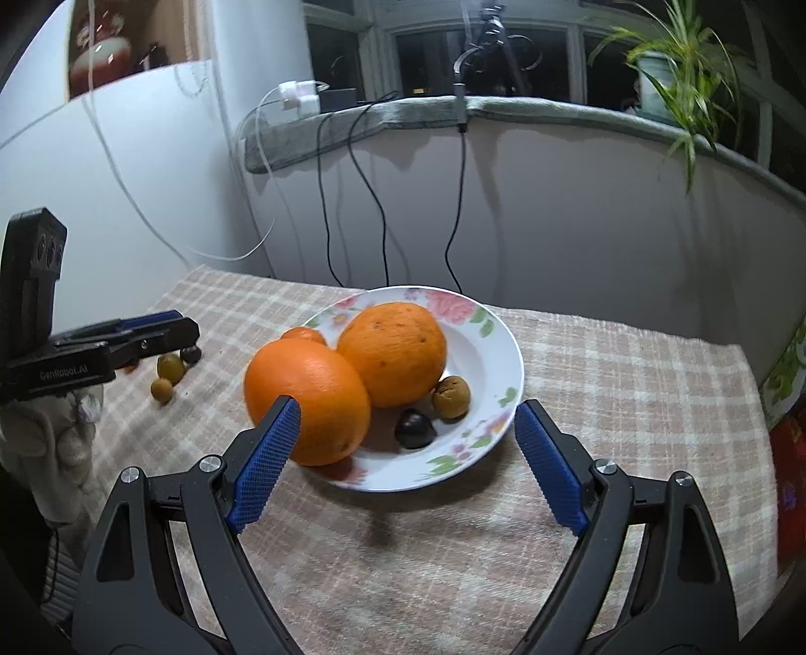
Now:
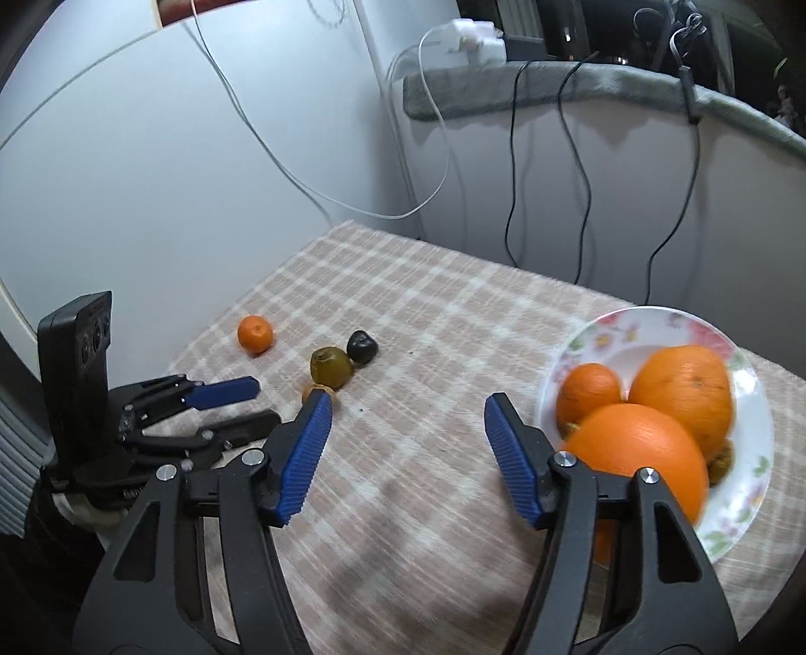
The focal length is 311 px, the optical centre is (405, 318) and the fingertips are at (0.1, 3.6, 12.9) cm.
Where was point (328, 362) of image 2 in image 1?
[166, 362]
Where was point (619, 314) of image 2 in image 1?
[356, 297]
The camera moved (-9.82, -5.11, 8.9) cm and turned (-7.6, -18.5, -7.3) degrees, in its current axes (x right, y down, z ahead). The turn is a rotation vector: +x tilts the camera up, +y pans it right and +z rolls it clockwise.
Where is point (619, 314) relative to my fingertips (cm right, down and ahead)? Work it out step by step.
In image 1: (356, 297)
Lens distortion: too large to triangulate
Estimated depth ≈ 17.6 cm
Right of the camera ≈ 14.7 cm
Down from the camera ≈ -0.3 cm
From the fingertips = (right, down, depth) - fingertips = (14.7, -0.3, 17.6) - (0.1, 3.6, 12.9) = (14.6, -3.9, 4.7) cm
Is that point where the fingertips would close? no
